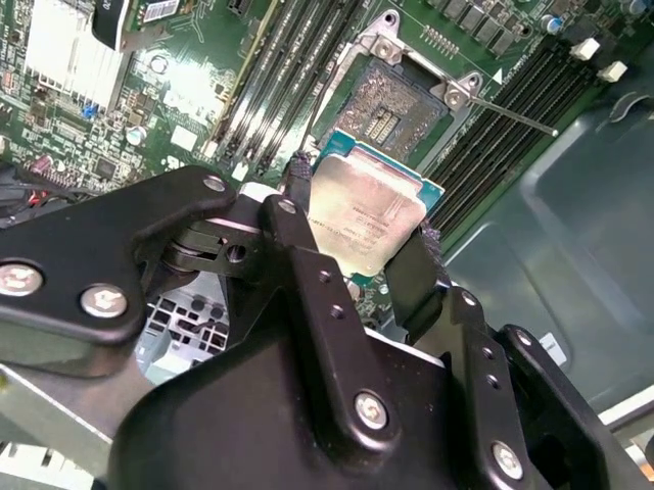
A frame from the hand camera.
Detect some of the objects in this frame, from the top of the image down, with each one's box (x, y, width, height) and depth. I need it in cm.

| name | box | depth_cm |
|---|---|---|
| green motherboard | [0, 0, 654, 244] | 22.1 |
| black RAM slot | [429, 38, 167, 199] | 21.6 |
| metal CPU socket | [309, 152, 118, 125] | 14.4 |

